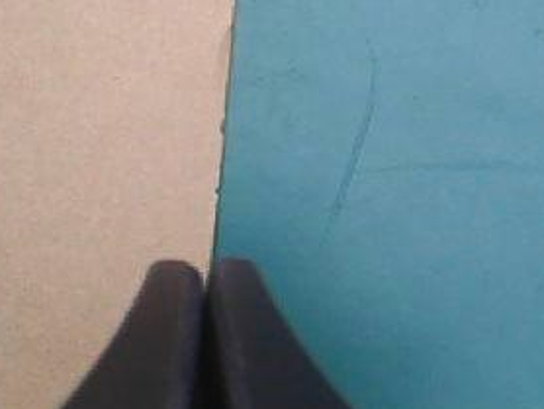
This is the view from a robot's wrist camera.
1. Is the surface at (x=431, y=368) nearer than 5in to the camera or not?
No
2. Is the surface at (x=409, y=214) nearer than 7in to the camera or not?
No
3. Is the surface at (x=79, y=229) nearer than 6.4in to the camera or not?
No
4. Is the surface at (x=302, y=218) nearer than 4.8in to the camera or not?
No
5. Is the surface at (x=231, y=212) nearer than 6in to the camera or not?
No
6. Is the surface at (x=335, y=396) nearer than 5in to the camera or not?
Yes
